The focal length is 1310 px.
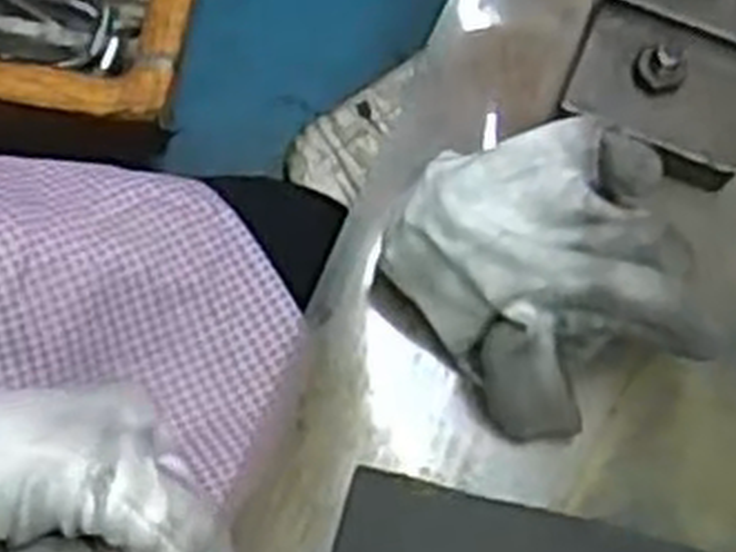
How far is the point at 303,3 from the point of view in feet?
4.441

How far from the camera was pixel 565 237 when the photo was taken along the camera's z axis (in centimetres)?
39.6

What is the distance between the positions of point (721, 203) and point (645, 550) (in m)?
0.123

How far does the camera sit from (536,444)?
43.7 centimetres

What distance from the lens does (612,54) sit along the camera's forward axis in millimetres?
455

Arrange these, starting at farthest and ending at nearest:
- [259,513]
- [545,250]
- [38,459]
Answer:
[259,513]
[545,250]
[38,459]

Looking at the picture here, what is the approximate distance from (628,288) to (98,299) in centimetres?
24.9

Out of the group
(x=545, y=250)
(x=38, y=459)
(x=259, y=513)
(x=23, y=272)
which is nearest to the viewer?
(x=38, y=459)

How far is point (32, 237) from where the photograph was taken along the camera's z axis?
0.540 metres

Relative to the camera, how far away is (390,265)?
41.6 centimetres

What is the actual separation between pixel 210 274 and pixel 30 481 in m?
0.280

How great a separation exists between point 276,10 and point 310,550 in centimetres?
100.4

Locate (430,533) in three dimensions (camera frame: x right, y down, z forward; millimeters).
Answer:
(20, 82, 421)

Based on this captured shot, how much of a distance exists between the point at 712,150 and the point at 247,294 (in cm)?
22.4

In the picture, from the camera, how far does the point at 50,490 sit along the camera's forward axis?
30.4 cm

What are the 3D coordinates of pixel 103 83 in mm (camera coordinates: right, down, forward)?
(-143, -104, 701)

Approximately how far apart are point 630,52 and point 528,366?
0.121m

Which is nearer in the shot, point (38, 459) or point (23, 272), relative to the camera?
point (38, 459)

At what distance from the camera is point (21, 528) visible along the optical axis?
0.311m

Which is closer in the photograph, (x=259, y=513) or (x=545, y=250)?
(x=545, y=250)

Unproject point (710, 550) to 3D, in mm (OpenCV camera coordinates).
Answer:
(108, 87, 427)

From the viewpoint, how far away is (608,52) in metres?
0.456
